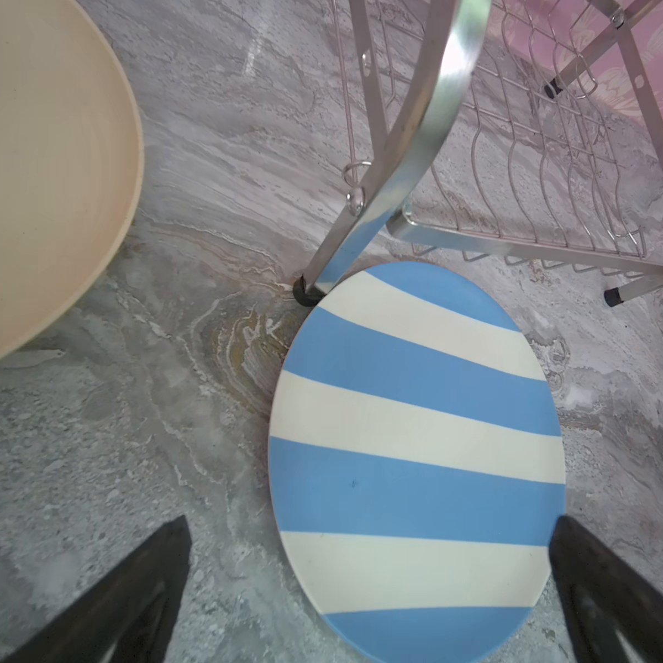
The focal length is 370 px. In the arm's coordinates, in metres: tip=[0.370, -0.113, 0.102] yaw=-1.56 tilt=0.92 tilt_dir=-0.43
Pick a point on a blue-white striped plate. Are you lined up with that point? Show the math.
Blue-white striped plate: at (411, 448)
Going straight down, the gripper lands at: (275, 509)
Gap right in the picture ~ 0.077 m
Gap up in the picture ~ 0.024 m
Picture right, in the arm's axes = (cos(yaw), sin(yaw)) = (cos(-1.56), sin(-1.56)) = (0.011, -1.000)
Picture up, in the arm's axes = (-sin(yaw), cos(yaw)) = (1.000, 0.011)
Move = gap right * picture right + gap up * picture up = 0.077 * (0.011, -1.000) + 0.024 * (1.000, 0.011) = (0.025, -0.077) m
Goal = tip + move = (0.370, -0.113) + (0.025, -0.077) = (0.395, -0.190) m
Length of the move = sqrt(0.025**2 + (-0.077)**2) = 0.081 m
Lined up (within 0.02 m)? 0.081 >= 0.02, so no
